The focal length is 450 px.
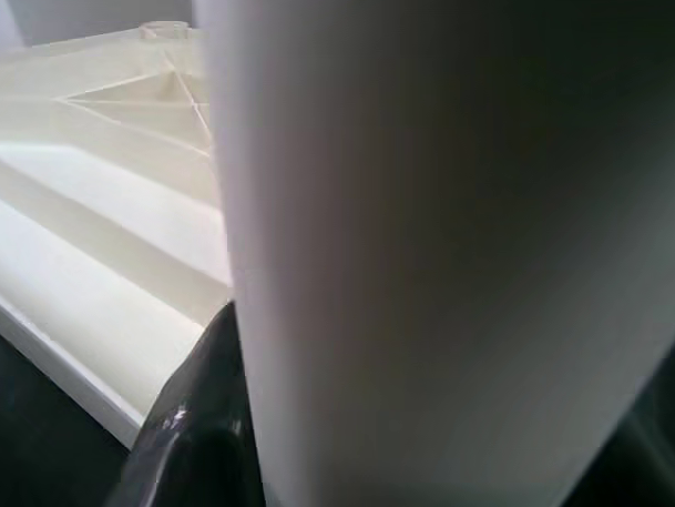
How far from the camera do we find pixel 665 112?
0.044 metres

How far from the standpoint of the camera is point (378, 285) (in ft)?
0.167

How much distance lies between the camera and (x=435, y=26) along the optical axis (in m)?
0.041

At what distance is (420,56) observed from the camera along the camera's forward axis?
0.042 metres

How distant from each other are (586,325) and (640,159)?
2.1 cm

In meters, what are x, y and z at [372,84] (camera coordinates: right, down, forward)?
(0.003, -0.017, 0.044)

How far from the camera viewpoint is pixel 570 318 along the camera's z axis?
0.177 feet

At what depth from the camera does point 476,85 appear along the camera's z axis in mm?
42

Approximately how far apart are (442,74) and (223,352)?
4.7 cm

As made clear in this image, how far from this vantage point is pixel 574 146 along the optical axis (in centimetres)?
4.4

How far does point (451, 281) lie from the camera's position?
0.049 meters

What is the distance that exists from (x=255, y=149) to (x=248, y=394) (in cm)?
3.3

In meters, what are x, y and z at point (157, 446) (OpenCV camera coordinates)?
(-0.023, 0.024, 0.056)

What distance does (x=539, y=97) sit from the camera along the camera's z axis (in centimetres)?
4.2

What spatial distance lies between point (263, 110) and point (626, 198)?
4.0 centimetres

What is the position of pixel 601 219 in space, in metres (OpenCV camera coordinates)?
(0.028, -0.004, 0.048)

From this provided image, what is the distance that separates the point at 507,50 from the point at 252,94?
0.026 m

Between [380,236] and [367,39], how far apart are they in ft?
0.065
